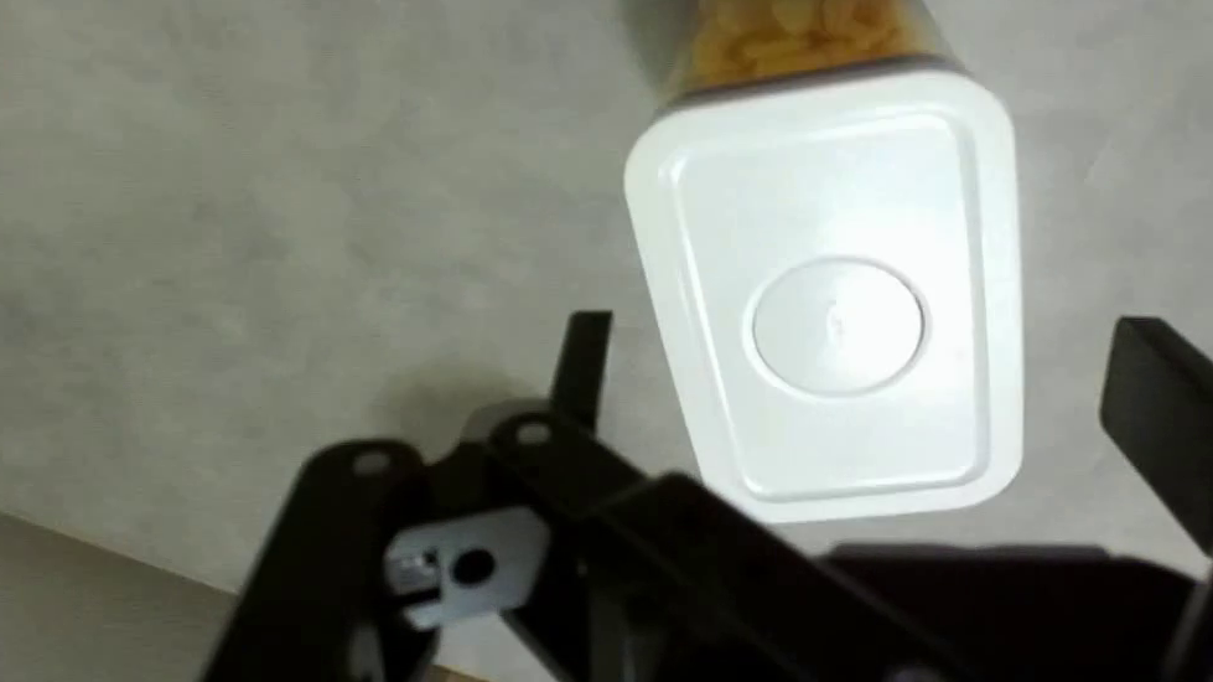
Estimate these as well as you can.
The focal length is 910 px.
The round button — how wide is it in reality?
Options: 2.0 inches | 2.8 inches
2.0 inches
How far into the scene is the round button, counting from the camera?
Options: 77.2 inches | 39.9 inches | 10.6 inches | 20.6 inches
10.6 inches
